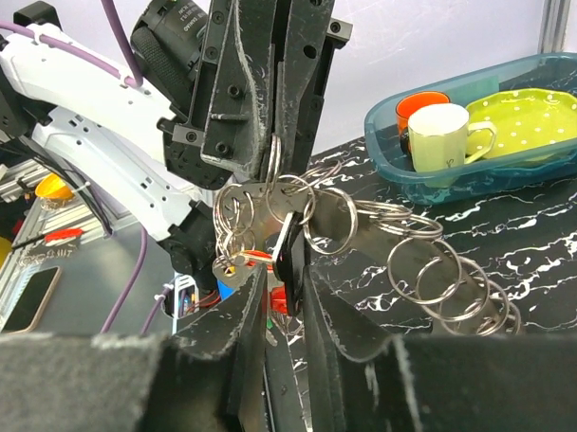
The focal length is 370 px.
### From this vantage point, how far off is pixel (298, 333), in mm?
495 mm.

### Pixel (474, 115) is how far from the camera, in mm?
654 mm.

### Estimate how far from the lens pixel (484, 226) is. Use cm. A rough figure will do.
52 cm.

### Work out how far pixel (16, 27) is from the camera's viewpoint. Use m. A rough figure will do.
0.36 m.

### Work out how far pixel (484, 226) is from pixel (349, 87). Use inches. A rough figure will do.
16 in.

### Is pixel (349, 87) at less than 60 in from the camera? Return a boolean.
True

